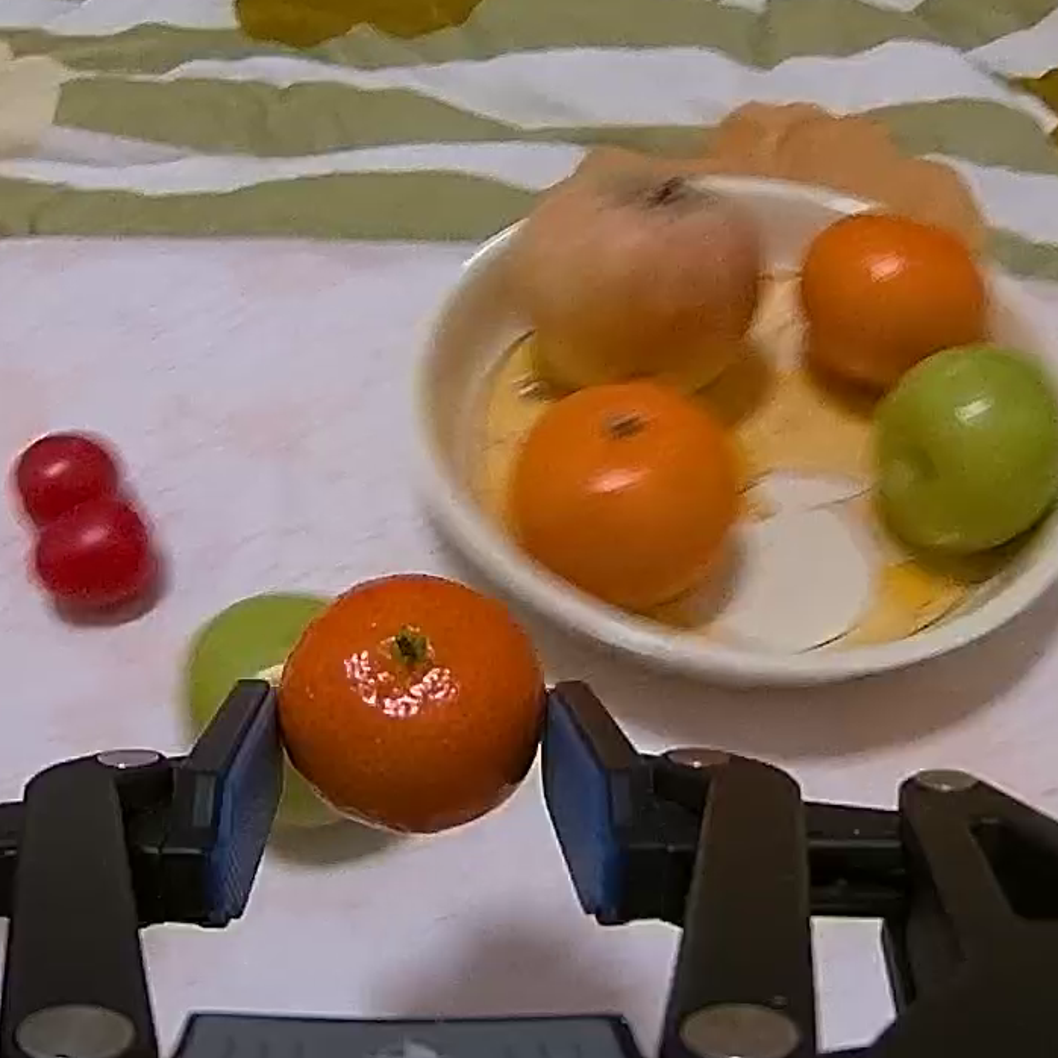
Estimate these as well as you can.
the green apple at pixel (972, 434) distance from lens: 10 inches.
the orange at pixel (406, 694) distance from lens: 5 inches.
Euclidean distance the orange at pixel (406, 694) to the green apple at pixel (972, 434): 8 inches.
